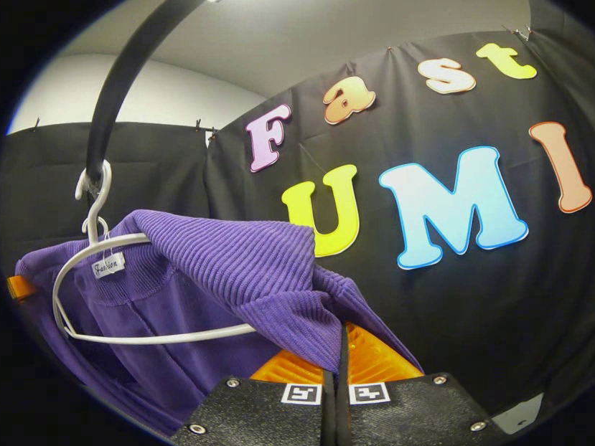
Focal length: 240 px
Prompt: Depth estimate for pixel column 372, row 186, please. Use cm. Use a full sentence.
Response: Looking through the camera, pixel column 372, row 186 is about 63.1 centimetres away.

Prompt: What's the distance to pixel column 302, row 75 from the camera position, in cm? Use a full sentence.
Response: Pixel column 302, row 75 sits 212.6 centimetres from the camera.

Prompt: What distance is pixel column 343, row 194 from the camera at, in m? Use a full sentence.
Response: The camera is separated from pixel column 343, row 194 by 0.691 metres.

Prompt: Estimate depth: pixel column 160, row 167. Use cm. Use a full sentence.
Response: From the lens, pixel column 160, row 167 is about 118.4 centimetres away.

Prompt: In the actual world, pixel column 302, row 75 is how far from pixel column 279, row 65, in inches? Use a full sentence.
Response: The real-world distance between pixel column 302, row 75 and pixel column 279, row 65 is approximately 12.7 inches.

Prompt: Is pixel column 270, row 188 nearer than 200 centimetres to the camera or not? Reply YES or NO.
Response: YES

